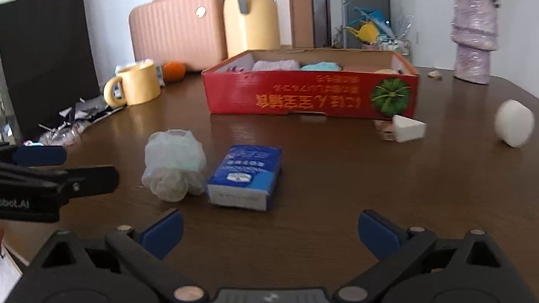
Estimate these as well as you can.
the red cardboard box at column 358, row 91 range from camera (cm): 37.3
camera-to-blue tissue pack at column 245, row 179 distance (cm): 23.2
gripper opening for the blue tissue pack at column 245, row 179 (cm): 5.5
